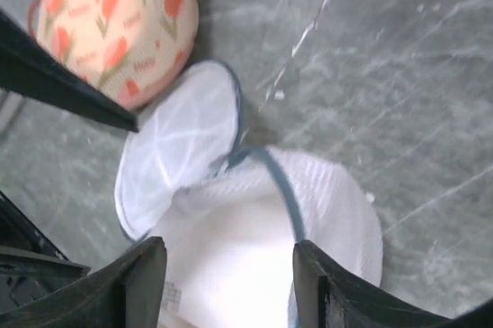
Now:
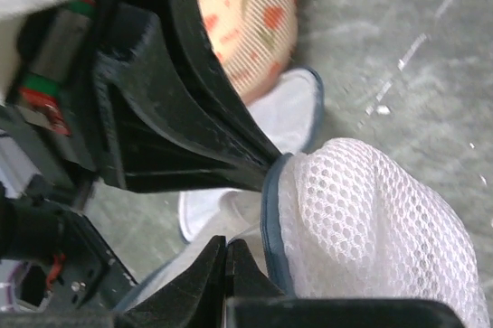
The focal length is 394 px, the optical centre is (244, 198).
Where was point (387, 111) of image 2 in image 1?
[283, 96]
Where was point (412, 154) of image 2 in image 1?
[305, 137]
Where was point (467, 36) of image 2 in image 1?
[347, 27]
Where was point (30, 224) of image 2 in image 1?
out of view
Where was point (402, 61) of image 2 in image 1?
[294, 49]
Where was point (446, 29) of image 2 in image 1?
[331, 19]
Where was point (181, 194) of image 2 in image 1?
[102, 175]
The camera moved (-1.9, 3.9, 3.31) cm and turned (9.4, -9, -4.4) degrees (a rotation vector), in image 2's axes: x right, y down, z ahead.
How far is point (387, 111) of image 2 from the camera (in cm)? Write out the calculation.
Same point in image 1: (283, 96)
Lens distortion: small
Corrected for the turn = (283, 96) rotated by (-9.4, 9, 4.4) degrees = (350, 166)
Parallax in y = 166 - 111 = 55 px
Pixels from centre = 166 - 198 = -32 px
Depth = (focal length * move down - pixels from centre * move ahead) / parallax = (394 * 3.9 - (-32) * 3.31) / 55 = (1536.6 - (-105.92)) / 55 = 1642.52 / 55 = 29.9 cm
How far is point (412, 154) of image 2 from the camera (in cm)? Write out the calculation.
Same point in image 1: (305, 137)
Lens distortion: small
Corrected for the turn = (305, 137) rotated by (-9.4, 9, 4.4) degrees = (372, 209)
Parallax in y = 209 - 154 = 55 px
Pixels from centre = 209 - 198 = 11 px
Depth = (focal length * move down - pixels from centre * move ahead) / parallax = (394 * 3.9 - 11 * 3.31) / 55 = (1536.6 - 36.41) / 55 = 1500.19 / 55 = 27.3 cm
